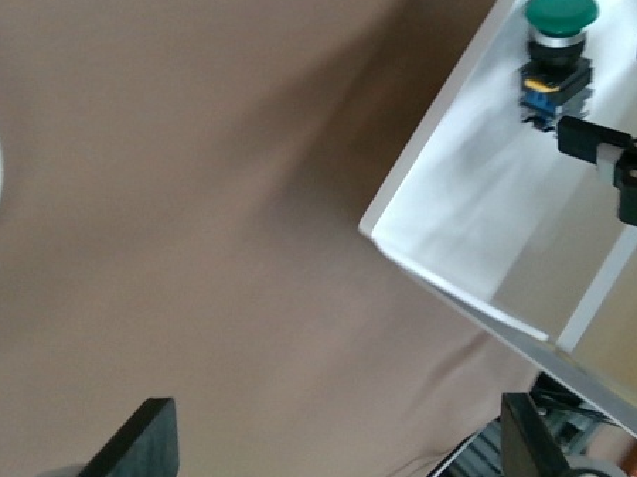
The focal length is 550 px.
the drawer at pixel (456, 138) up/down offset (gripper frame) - 0.084 m up.
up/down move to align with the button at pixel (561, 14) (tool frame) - 0.151 m up.
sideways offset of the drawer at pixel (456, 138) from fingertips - 0.056 m to the right.
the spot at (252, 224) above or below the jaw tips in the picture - Above.
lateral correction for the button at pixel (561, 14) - Right.
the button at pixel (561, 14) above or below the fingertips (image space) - Above.
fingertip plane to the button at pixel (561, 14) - 0.149 m.
